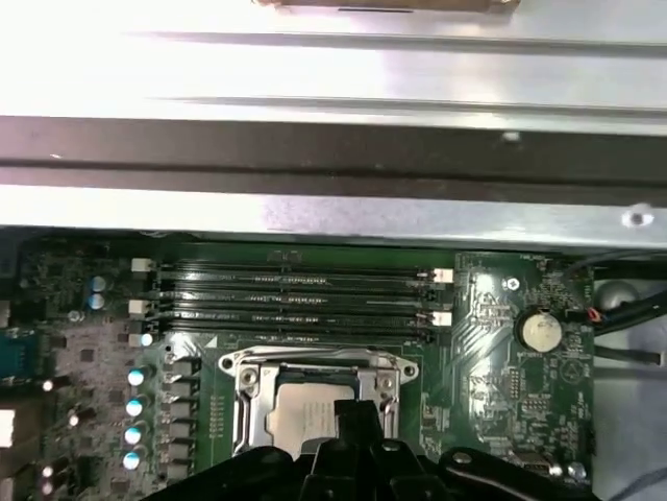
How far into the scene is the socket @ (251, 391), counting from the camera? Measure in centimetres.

21.1 centimetres

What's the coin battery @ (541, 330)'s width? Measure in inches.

0.8 inches

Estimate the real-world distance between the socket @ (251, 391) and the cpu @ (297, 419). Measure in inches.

1.1 inches

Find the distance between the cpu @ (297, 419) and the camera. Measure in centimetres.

20.5 centimetres

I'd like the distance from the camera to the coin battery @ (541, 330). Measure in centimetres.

20.8 centimetres

